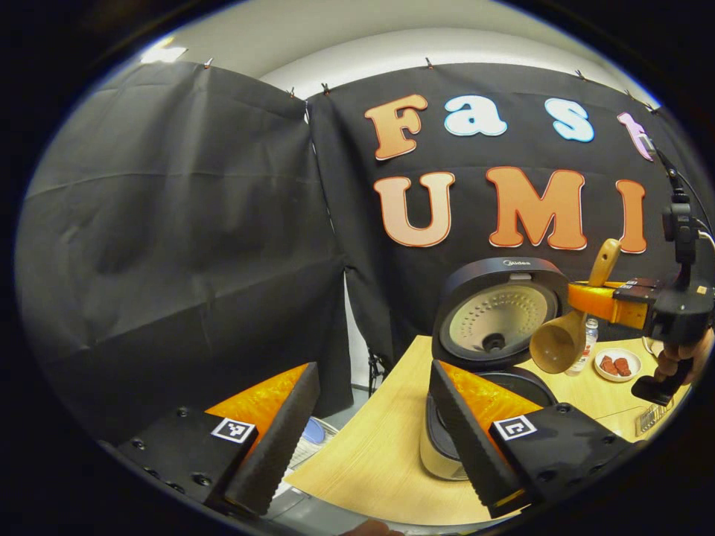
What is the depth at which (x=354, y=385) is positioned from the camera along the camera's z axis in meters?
1.486

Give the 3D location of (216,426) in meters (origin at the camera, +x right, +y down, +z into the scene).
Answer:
(-0.055, 0.067, 0.058)

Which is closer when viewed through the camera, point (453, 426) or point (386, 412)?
point (453, 426)

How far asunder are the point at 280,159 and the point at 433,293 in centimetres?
91.8

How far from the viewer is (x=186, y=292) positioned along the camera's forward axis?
0.477 meters

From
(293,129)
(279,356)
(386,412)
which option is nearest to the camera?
(386,412)

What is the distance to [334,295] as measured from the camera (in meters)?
1.130

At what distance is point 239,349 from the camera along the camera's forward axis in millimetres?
609

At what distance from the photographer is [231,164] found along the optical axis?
63.0 cm

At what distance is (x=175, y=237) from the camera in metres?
0.461

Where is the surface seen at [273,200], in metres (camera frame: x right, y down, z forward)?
(-0.312, -0.283, 0.813)

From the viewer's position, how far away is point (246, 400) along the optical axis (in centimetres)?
9.1

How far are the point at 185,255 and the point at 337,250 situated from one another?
772mm

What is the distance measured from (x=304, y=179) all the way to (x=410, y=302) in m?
0.816

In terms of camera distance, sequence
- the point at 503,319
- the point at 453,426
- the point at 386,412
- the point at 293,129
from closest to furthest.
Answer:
the point at 453,426 → the point at 503,319 → the point at 386,412 → the point at 293,129

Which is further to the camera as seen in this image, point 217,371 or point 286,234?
point 286,234

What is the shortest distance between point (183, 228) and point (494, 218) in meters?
0.971

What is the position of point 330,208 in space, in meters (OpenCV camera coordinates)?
(-0.136, -0.333, 1.144)

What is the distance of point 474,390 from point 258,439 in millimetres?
105

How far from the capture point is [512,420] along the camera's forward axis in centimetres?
5.9

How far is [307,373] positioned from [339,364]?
46.87 inches

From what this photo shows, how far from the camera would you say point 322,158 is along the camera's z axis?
1100mm

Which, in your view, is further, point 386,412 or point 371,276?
point 371,276
